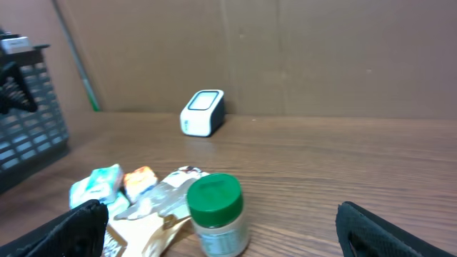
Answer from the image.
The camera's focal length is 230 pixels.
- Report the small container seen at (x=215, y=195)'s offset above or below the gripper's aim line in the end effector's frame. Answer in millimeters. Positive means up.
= -110
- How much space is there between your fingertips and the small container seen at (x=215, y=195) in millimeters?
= 177
